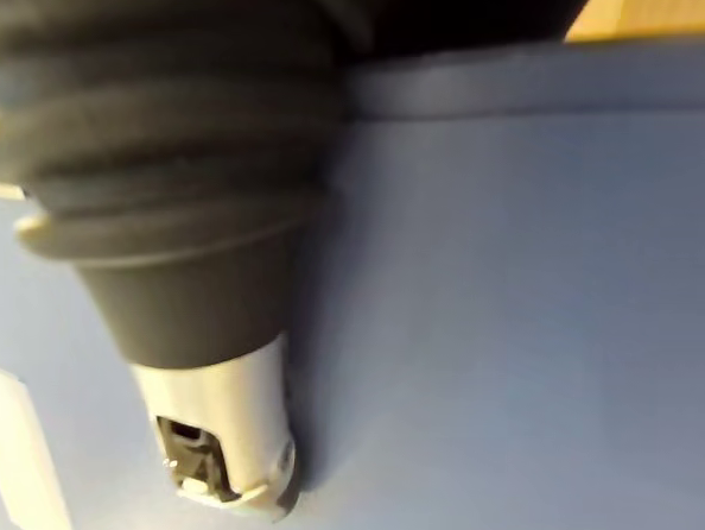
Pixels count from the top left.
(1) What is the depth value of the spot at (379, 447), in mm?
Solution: approximately 95 mm
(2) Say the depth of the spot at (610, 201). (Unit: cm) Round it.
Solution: approximately 6 cm
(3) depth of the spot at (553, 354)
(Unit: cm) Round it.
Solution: approximately 7 cm
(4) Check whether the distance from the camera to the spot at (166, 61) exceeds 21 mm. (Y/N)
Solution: Y
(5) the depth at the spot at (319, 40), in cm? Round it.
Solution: approximately 6 cm
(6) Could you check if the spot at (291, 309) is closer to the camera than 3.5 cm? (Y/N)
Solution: N
